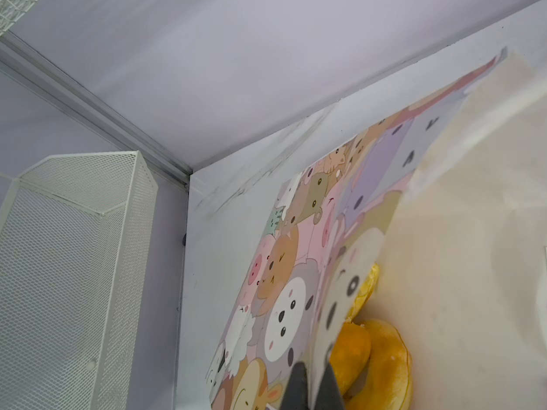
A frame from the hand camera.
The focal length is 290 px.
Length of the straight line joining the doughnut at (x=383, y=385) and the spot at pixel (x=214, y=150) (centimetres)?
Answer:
Looks like 48.9 centimetres.
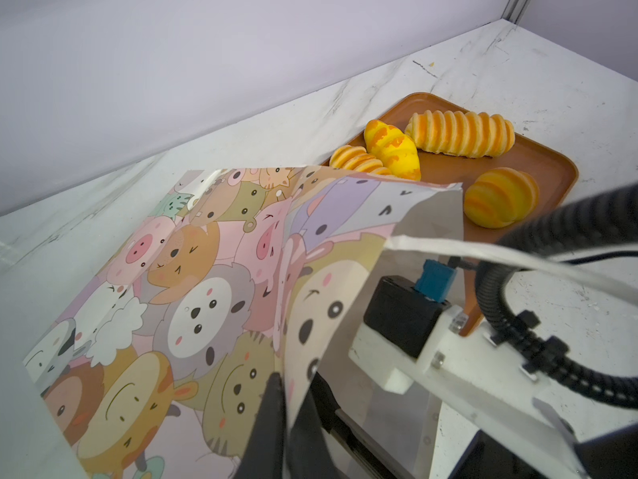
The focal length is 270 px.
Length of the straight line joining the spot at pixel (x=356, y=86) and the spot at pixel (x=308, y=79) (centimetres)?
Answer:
Looks like 9.6 centimetres.
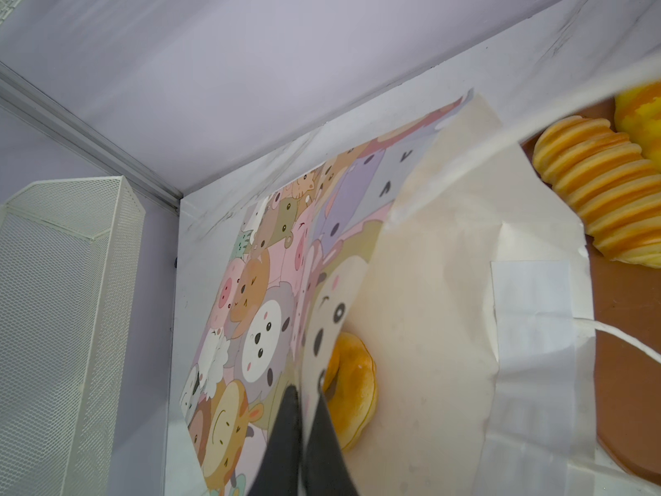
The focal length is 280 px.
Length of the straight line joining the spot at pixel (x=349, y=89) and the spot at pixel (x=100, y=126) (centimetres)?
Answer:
Looks like 40.1 centimetres.
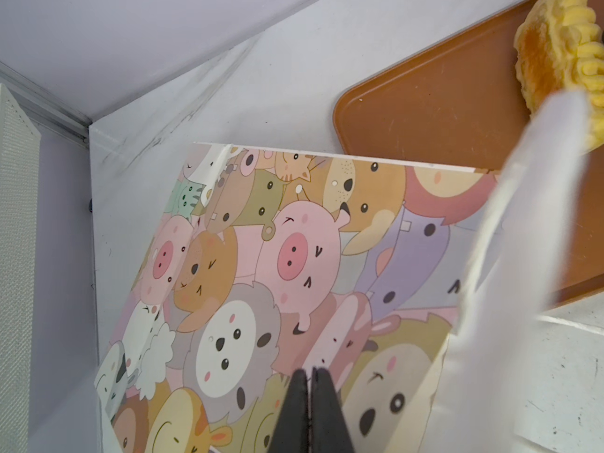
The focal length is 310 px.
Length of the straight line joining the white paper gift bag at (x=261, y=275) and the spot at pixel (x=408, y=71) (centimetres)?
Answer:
Looks like 29.1 centimetres.
